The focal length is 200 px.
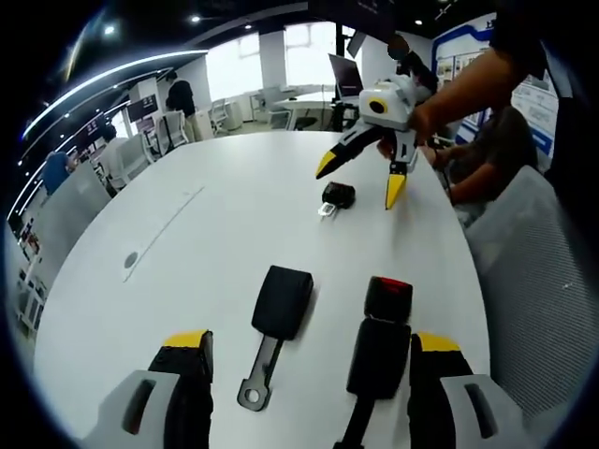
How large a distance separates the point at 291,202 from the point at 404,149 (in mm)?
209

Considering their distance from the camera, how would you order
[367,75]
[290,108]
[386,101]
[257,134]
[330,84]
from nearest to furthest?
[386,101] < [257,134] < [290,108] < [367,75] < [330,84]

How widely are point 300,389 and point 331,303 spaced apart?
0.101 meters

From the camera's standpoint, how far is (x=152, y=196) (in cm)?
43.1

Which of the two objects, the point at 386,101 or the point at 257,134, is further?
the point at 257,134

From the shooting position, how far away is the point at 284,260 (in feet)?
0.842

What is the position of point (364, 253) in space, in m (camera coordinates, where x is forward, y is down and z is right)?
(0.258, 0.019, 0.076)

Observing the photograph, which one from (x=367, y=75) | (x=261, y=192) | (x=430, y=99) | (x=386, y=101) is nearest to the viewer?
(x=386, y=101)

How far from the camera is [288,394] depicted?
0.472ft

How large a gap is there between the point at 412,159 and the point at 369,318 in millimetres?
226

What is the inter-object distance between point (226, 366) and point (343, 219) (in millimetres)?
259

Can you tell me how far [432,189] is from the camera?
14.38 inches

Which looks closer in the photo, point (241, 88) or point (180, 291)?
point (180, 291)

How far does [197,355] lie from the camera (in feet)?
0.223

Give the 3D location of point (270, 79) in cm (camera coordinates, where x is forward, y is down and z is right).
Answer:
(334.9, -361.3, -83.1)

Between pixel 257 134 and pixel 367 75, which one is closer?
pixel 257 134

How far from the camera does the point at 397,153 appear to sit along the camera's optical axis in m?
0.241

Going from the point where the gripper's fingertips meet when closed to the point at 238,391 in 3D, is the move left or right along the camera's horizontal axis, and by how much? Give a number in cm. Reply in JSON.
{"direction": "left", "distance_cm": 7.2}

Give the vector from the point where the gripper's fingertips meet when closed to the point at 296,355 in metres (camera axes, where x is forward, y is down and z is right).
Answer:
(0.056, 0.058, -0.015)

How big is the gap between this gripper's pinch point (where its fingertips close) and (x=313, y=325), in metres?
0.085

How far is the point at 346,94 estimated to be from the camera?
0.686 metres

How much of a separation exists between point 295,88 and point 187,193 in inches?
170.07

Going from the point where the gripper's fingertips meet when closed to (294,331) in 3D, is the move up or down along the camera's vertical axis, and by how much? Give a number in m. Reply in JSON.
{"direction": "down", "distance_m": 0.030}

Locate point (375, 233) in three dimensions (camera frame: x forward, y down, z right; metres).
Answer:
(0.282, -0.008, 0.101)

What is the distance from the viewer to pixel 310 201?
34.4 centimetres

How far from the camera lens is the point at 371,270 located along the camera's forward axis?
0.778ft

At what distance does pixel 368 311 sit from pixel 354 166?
1.155ft
